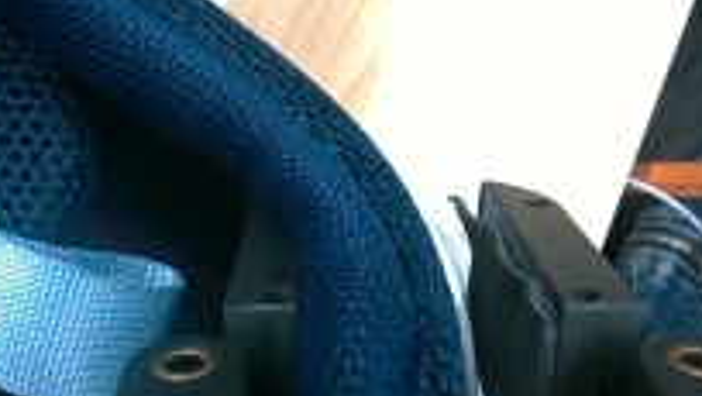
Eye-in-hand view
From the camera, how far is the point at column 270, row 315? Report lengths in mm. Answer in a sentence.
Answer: The camera is 82 millimetres from the point at column 270, row 315.
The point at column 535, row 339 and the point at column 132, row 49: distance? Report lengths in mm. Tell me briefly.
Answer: Straight line: 58 millimetres.
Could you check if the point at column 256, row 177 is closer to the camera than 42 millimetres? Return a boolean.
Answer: false
